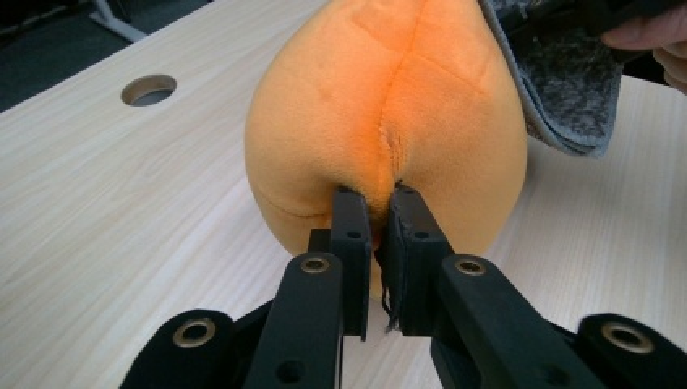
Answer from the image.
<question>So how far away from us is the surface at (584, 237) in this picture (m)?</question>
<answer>I'd estimate 0.220 metres.</answer>
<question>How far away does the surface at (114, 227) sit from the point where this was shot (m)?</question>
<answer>I'd say 0.230 metres.</answer>
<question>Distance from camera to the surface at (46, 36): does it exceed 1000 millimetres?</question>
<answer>Yep</answer>
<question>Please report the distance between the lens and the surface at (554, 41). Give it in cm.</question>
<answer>The camera is 17.5 centimetres from the surface at (554, 41).</answer>
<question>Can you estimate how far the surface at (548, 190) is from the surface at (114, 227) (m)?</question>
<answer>I get 0.295 metres.</answer>
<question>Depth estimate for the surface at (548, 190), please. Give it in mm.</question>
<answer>It's about 244 millimetres away.</answer>
